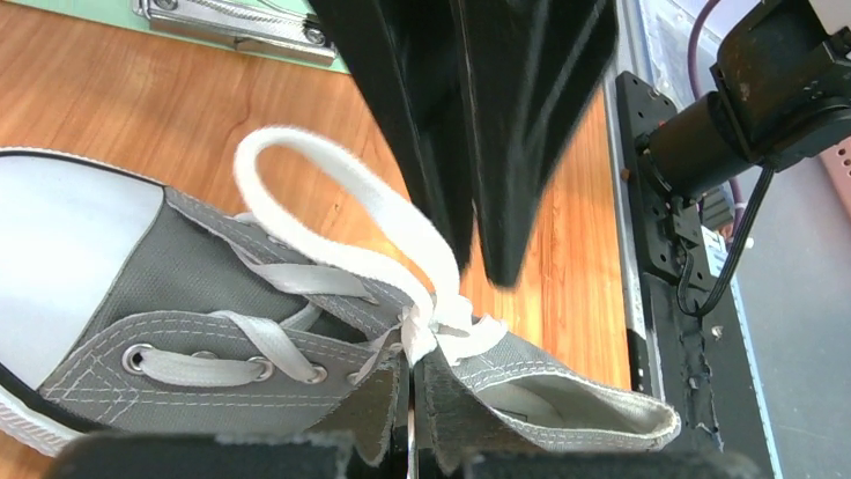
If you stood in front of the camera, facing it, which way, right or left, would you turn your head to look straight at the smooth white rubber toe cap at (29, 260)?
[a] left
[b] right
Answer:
b
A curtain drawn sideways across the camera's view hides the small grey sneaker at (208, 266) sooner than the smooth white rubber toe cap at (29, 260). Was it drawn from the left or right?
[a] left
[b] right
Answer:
b
